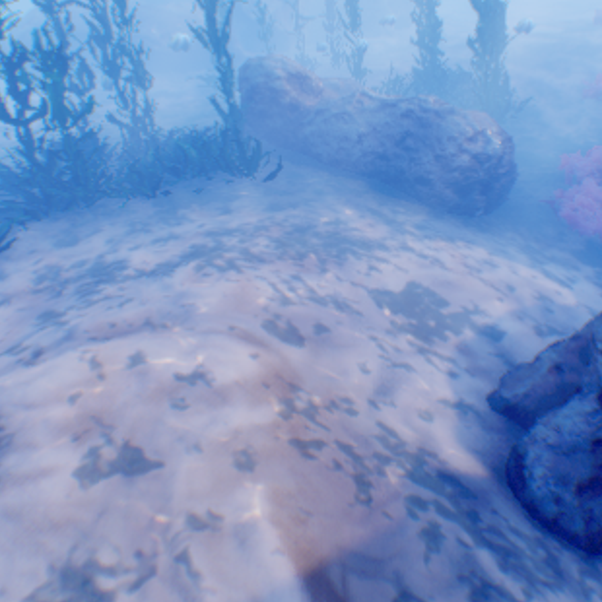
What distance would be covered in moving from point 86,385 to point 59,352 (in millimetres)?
692

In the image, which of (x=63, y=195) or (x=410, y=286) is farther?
(x=63, y=195)

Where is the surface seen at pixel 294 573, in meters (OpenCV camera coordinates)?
(-0.01, 1.41, 3.74)

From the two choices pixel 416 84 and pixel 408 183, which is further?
pixel 416 84

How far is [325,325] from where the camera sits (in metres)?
6.54

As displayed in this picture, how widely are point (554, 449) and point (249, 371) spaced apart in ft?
8.23

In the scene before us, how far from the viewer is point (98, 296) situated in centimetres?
721

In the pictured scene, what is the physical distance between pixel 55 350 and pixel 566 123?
50.3 ft

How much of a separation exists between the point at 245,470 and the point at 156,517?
62cm

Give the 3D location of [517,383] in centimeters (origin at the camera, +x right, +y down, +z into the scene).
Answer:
(219, 78, 630)

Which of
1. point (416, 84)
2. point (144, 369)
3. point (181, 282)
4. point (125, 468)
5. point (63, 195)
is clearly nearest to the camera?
point (125, 468)

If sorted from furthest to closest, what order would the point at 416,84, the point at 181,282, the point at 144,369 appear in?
1. the point at 416,84
2. the point at 181,282
3. the point at 144,369

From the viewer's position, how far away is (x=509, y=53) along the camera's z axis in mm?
20636

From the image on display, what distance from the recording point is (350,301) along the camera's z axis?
24.3 ft

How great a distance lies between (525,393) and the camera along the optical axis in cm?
621

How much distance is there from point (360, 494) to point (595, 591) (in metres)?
1.68

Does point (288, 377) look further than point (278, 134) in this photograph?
No

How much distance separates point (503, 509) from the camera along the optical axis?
16.1 ft

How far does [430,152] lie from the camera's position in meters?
11.4

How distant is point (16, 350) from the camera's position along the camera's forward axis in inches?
224

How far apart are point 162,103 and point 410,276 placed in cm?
1377

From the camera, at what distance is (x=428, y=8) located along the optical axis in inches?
649

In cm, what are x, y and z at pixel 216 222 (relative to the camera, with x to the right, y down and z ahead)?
(-129, -130, 988)
